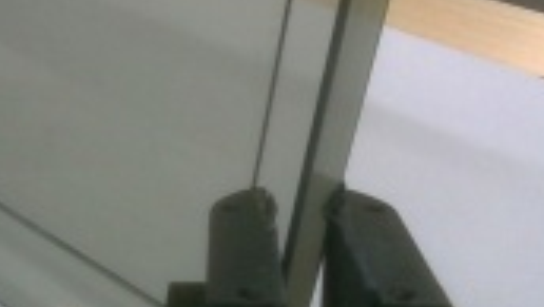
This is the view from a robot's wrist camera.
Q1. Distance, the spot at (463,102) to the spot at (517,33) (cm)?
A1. About 10.4 cm.

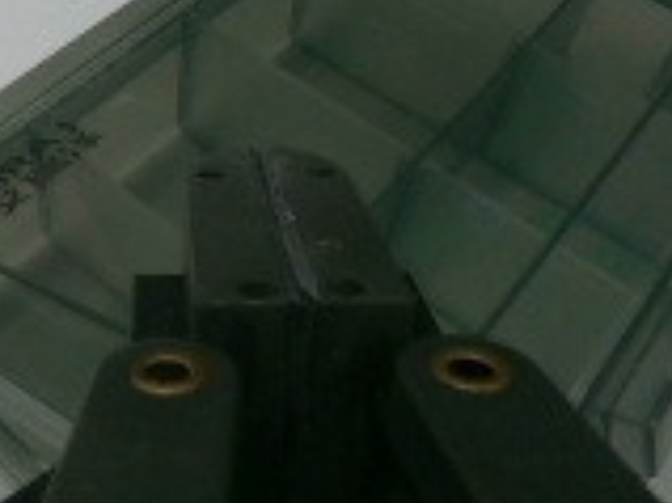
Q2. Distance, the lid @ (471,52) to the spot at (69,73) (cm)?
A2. About 10.1 cm.

